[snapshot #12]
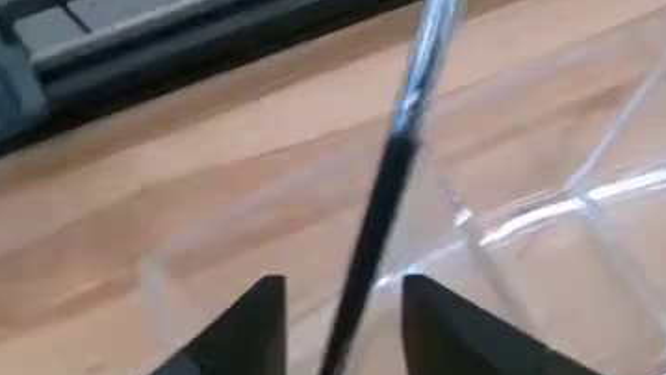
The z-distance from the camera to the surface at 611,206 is 0.195m.
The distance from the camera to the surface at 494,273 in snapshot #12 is 0.185m.
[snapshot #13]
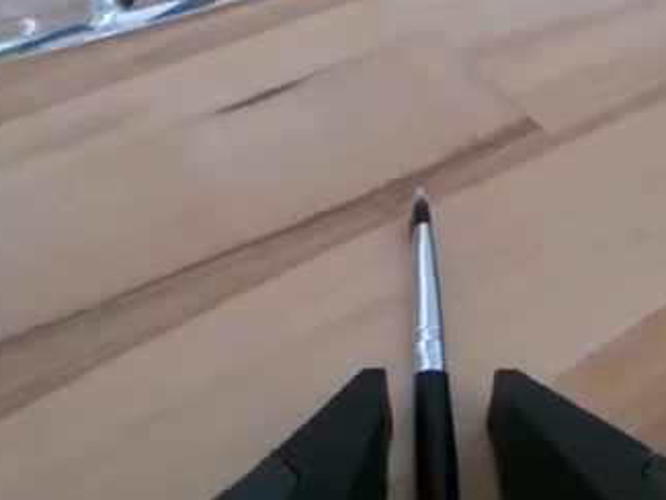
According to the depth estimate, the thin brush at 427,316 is 0.115m from the camera.
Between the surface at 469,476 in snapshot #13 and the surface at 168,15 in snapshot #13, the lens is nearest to the surface at 469,476 in snapshot #13.
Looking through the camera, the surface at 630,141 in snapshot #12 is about 0.206m away.
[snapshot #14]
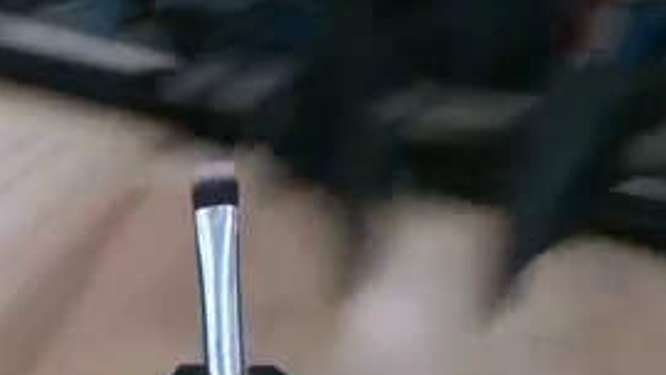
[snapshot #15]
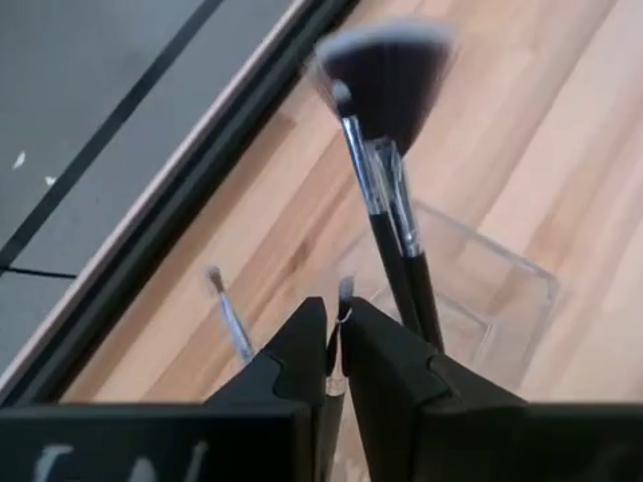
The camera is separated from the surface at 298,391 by 0.062m.
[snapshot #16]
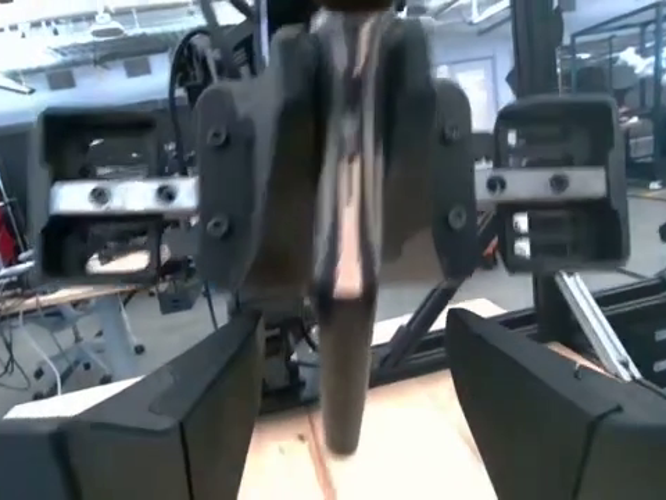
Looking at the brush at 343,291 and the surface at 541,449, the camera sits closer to the surface at 541,449.
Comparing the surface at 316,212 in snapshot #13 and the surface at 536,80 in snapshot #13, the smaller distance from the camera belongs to the surface at 316,212 in snapshot #13.
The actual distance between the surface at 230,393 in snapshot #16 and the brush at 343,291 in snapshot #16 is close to 0.030m.
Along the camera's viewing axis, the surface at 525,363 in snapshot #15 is 0.188m out.
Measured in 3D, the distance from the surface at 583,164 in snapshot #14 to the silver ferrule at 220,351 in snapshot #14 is 0.170m.
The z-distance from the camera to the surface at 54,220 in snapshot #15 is 1.283m.
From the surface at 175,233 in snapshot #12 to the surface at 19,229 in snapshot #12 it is 0.053m.
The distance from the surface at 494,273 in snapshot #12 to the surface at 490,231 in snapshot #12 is 0.014m.
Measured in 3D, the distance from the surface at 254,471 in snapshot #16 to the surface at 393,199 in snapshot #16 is 0.415m.
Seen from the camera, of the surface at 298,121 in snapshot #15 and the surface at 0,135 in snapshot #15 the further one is the surface at 0,135 in snapshot #15.
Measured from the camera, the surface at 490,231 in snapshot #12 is 0.191m away.
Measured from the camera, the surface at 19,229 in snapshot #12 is 0.194m away.
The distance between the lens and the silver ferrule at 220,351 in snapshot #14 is 0.103m.
